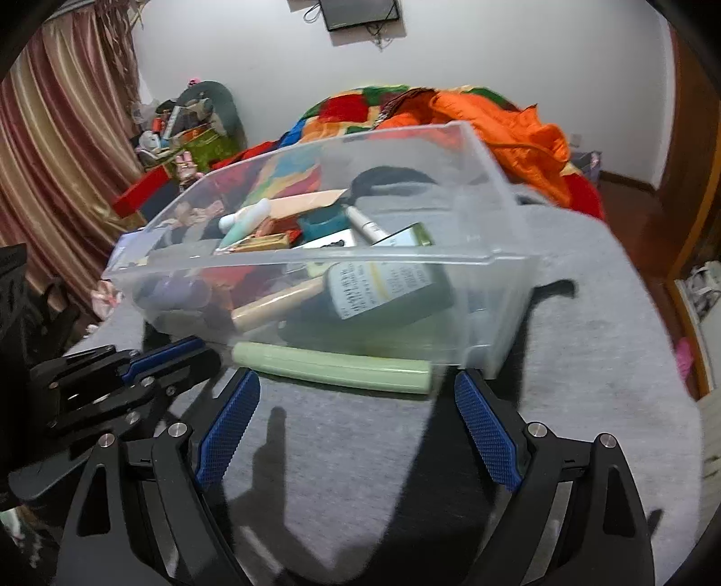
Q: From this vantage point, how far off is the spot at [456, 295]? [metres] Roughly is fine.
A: The camera is 0.08 metres from the spot at [456, 295].
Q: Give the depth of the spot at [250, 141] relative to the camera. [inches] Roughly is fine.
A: The camera is 65 inches from the spot at [250, 141].
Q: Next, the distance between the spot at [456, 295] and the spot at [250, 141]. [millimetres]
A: My estimate is 2061 millimetres.
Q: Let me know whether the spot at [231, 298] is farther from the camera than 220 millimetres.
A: No.
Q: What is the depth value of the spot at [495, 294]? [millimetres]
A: That's 78 millimetres.
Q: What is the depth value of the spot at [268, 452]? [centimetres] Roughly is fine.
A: The camera is 11 centimetres from the spot at [268, 452].
